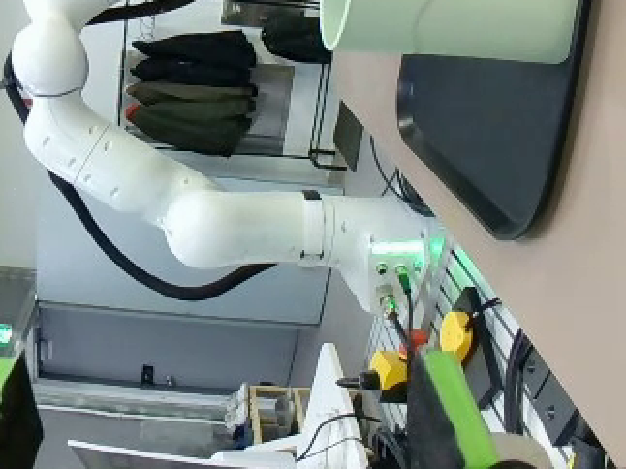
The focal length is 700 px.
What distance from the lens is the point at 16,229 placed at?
4.694m

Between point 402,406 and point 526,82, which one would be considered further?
point 402,406

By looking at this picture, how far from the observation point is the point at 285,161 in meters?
4.410

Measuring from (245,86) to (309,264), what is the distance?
3294 mm

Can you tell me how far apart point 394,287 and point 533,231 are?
53.6cm

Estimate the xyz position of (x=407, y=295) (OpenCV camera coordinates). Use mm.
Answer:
(136, 87, 991)

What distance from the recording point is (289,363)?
511.0cm

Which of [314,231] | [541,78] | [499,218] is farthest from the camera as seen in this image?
[314,231]

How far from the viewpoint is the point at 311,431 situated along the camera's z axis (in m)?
1.321

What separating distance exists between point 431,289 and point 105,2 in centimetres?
64.8

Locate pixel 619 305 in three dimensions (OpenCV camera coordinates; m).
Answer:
(0.176, 0.042, 0.377)

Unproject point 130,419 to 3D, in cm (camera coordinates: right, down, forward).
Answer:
(-92.8, 98.3, 351.4)

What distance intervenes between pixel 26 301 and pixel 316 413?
4.238 m

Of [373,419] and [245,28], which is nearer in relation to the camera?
[373,419]

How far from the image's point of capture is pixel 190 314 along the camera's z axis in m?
4.977

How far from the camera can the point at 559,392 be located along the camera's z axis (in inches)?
25.87

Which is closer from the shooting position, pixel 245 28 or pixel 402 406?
pixel 402 406

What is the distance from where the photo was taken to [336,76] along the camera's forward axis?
1115 millimetres

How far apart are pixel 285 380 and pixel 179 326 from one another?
878 mm

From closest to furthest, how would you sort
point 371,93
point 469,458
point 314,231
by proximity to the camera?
point 469,458 → point 371,93 → point 314,231

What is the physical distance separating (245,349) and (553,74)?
4735 millimetres

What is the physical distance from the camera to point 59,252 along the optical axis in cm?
474.5

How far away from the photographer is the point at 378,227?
40.03 inches
